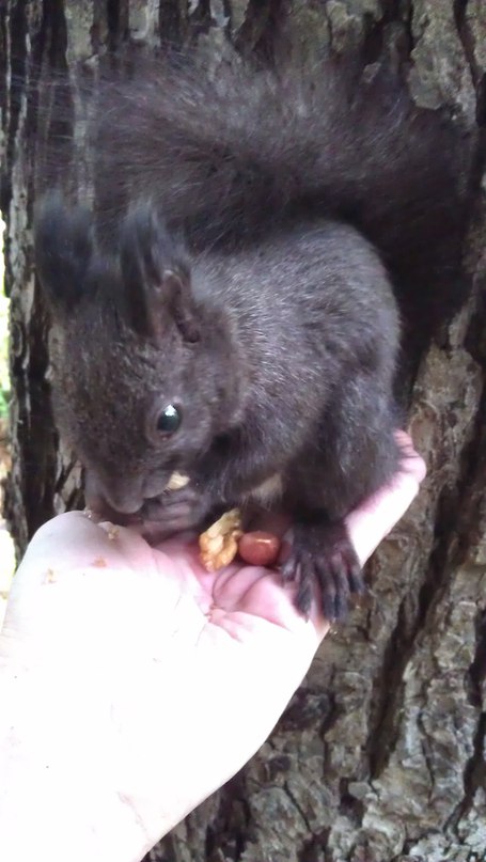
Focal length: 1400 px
In the real world, how wide is the walnut half at x=221, y=541? Around 1.5 cm, I'd say.
please estimate depth for the dark brown squirrel at x=249, y=297 48.3 cm, roughly.
At what distance from the camera does the walnut half at x=221, y=541 appear? Looks like 51.5 cm.
Find the distance between the dark brown squirrel at x=249, y=297 and the walnut half at x=221, y=541. Straight line: 9.3 cm.
